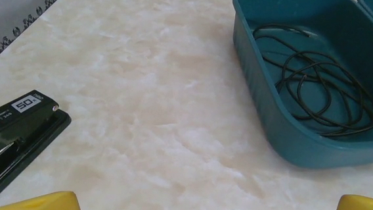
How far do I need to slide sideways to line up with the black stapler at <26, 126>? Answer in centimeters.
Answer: 15.0 centimeters left.
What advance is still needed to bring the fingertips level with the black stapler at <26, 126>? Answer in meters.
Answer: About 0.114 meters.
